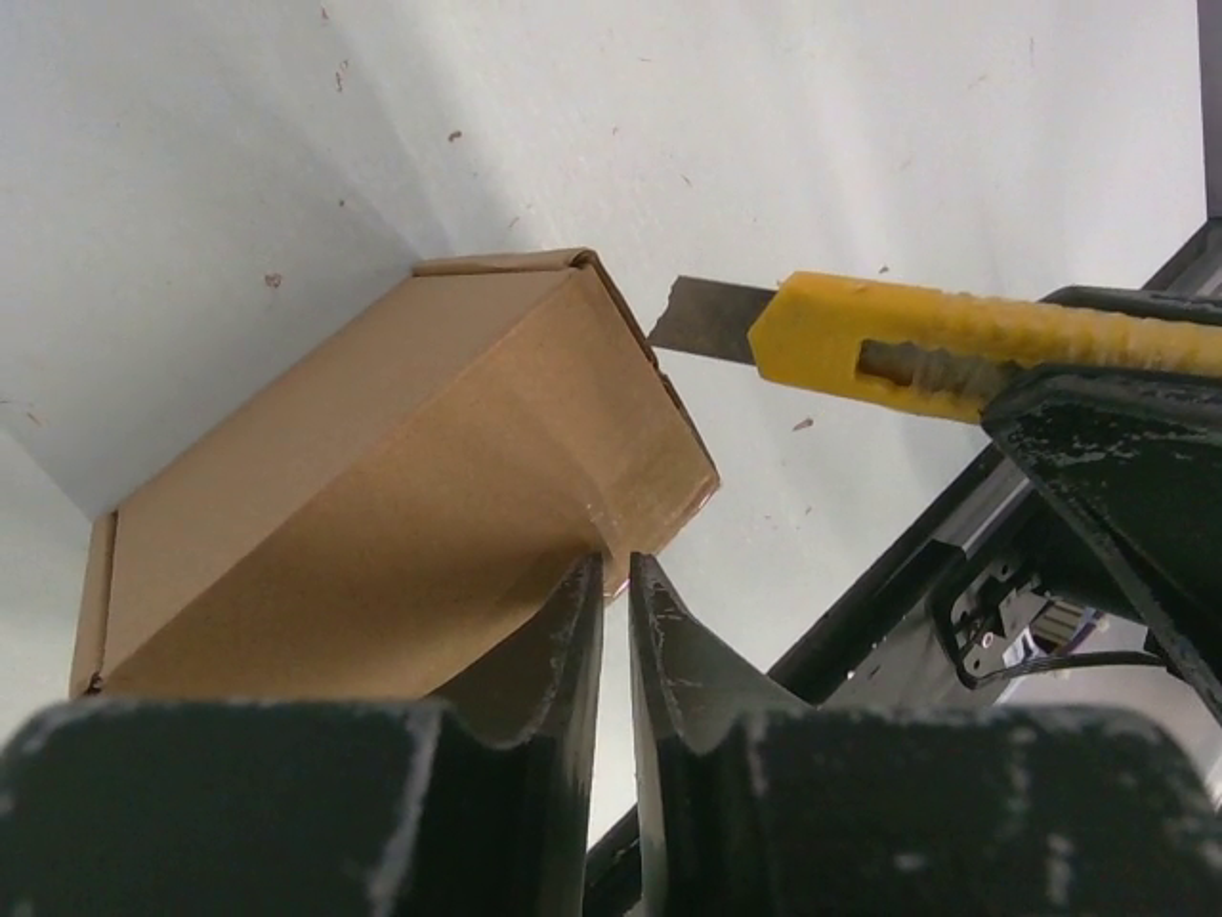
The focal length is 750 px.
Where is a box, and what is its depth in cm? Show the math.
Location: (388, 511)
Endpoints: (70, 675), (650, 354)
Size in pixels = sqrt((650 - 70)^2 + (675 - 354)^2) = 663 px
Real size ≈ 11.3 cm
Distance from the camera = focal length * real size / size in pixels = 750 * 11.3 / 663 = 12.8 cm
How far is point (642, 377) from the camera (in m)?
0.148
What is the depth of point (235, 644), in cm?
11.8
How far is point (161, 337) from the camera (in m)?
0.190
